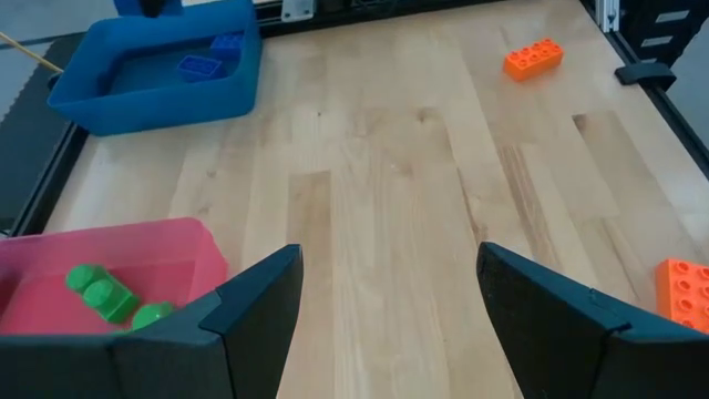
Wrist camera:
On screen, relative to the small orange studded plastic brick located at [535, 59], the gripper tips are lower.
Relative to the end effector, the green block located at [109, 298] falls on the left.
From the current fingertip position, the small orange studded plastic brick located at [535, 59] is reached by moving 20.8 cm to the right, 7.2 cm up and 37.6 cm forward.
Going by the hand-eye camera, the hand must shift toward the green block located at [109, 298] down.
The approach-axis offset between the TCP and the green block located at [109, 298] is 18.0 cm.
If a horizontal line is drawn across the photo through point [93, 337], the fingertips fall above it.
